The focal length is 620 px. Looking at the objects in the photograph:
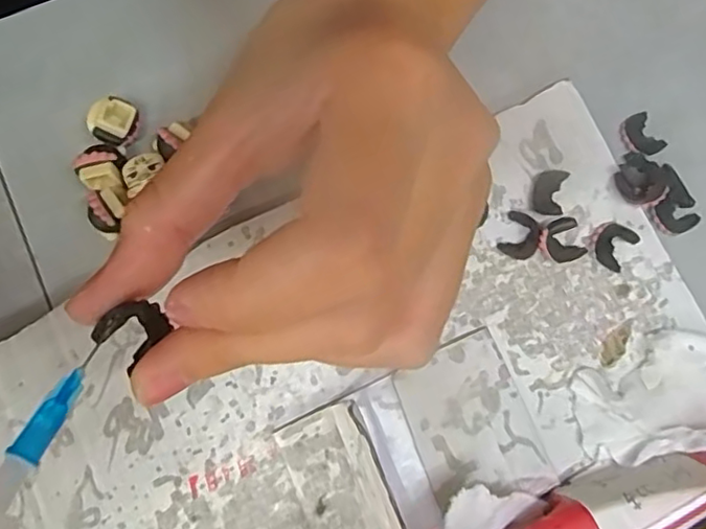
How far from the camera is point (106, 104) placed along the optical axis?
20.3cm

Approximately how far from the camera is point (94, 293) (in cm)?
13.4

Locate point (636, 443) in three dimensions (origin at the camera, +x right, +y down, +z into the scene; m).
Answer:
(0.090, 0.054, 0.204)

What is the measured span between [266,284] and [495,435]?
12.6 cm

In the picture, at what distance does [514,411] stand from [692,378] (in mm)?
61

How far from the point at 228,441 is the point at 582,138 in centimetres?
15.8

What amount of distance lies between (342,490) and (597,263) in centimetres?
11.2

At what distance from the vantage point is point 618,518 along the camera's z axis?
184mm

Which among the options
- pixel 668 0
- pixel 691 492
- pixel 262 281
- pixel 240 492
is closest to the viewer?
pixel 262 281

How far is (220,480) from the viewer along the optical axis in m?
0.204

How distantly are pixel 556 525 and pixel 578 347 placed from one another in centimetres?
5.6

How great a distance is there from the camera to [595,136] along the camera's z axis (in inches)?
8.49

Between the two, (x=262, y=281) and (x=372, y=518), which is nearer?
(x=262, y=281)

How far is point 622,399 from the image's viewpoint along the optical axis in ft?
0.679

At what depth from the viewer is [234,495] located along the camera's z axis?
0.669 ft

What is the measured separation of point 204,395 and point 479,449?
8.8 cm

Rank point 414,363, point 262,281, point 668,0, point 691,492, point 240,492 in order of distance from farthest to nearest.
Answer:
point 668,0
point 240,492
point 691,492
point 414,363
point 262,281

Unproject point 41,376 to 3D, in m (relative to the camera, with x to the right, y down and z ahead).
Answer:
(-0.097, 0.033, 0.202)

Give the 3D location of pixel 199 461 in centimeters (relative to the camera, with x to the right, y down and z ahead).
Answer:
(-4.7, 5.9, 20.4)

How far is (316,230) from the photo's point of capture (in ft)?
0.326

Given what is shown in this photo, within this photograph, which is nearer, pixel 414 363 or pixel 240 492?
pixel 414 363

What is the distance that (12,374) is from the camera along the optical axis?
7.89 inches

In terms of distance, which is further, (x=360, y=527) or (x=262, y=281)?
(x=360, y=527)
